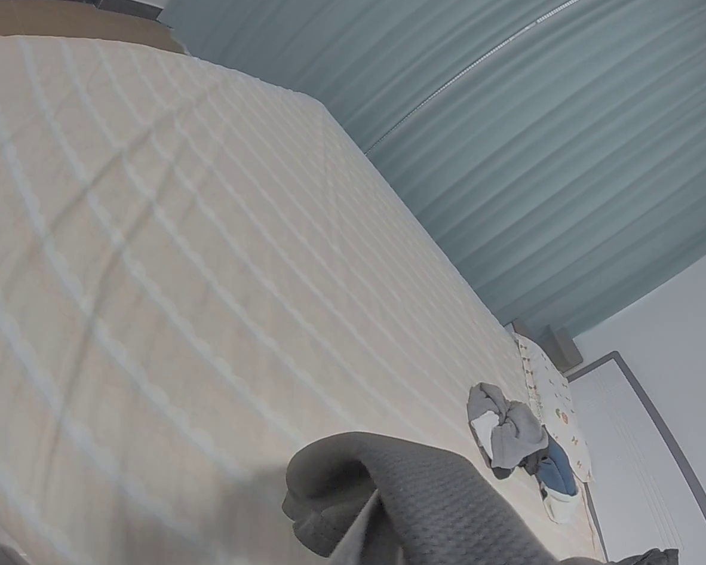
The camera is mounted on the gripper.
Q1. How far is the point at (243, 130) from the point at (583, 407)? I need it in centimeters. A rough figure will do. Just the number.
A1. 179

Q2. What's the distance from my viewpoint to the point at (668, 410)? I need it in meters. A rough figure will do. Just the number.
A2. 0.82

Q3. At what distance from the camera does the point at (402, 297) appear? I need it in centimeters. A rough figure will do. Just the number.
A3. 77

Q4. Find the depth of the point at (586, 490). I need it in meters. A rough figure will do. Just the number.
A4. 0.87

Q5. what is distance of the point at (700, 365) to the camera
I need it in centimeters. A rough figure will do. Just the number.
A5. 81

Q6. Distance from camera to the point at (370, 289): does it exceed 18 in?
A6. yes

